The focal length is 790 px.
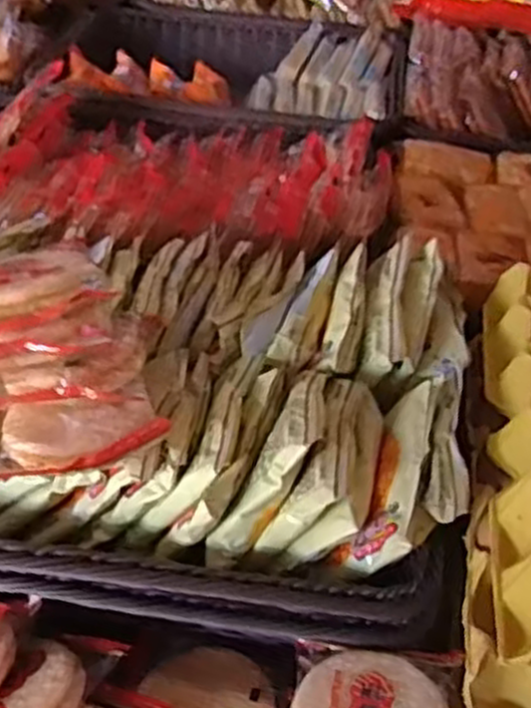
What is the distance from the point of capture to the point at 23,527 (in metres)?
0.446

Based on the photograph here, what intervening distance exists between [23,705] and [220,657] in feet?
0.373

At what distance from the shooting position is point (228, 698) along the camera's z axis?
0.410 metres

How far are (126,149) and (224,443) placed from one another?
477mm

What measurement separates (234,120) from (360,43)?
0.298 meters

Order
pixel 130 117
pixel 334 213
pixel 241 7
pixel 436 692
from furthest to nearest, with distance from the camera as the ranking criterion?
pixel 241 7 → pixel 130 117 → pixel 334 213 → pixel 436 692

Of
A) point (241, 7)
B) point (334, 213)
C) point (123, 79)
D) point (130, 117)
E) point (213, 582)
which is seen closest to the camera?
point (213, 582)

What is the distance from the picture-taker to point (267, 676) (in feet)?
1.380

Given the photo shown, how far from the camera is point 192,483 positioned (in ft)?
1.301

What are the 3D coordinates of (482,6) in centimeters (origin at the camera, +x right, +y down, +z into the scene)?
(28.5, -43.6, 115.7)

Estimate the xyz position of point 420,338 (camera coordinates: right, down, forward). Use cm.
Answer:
(9.3, -0.6, 48.3)

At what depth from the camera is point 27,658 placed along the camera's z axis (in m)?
0.404

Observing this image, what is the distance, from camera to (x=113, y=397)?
0.404 meters

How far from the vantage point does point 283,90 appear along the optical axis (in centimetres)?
98.1

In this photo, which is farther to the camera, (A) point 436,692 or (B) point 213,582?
(B) point 213,582

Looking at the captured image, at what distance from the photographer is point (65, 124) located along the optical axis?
0.820 metres

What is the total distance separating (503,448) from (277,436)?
0.127 m

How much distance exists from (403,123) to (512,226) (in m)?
0.233

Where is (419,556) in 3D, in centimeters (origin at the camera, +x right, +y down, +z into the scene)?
(8.2, 10.7, 40.4)

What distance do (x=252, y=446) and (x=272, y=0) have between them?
94.0 cm

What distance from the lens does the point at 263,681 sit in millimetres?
415

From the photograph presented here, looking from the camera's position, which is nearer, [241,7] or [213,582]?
[213,582]

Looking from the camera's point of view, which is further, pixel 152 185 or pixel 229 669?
pixel 152 185
